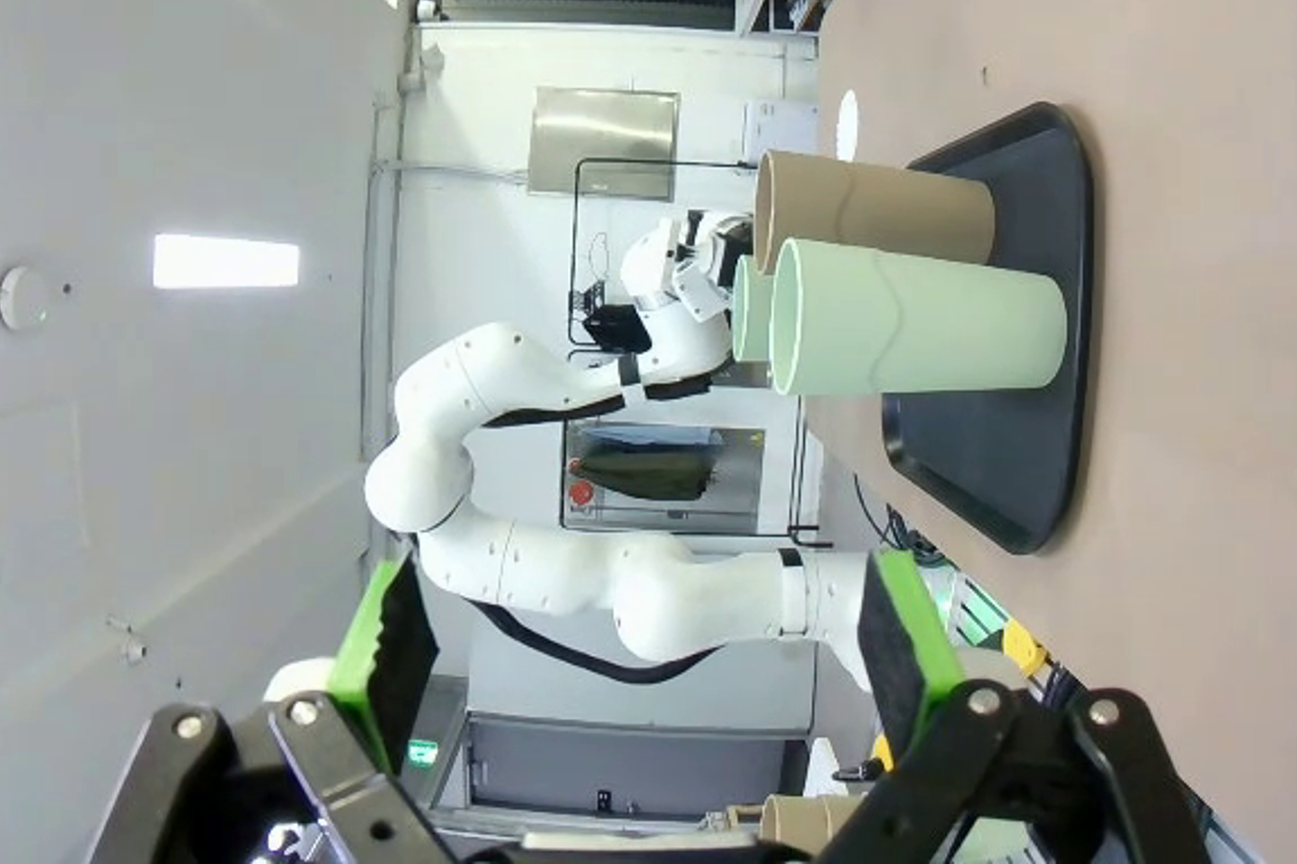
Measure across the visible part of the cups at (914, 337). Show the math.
Real span ≈ 7.3 cm
Edge pixels: (911, 255), (917, 391)
Span in the image = √((917 − 911)² + (391 − 255)²) = 136 px
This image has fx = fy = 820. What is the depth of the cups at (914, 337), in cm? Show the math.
Distance = focal length × real span / span in the image = 820 × 7.3 / 136 = 44.0 cm
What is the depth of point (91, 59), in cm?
185.5
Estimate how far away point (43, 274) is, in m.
1.753
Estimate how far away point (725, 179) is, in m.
4.361
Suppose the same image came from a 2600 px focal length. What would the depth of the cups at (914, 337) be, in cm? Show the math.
Distance = focal length × real span / span in the image = 2600 × 7.3 / 136 = 139.6 cm
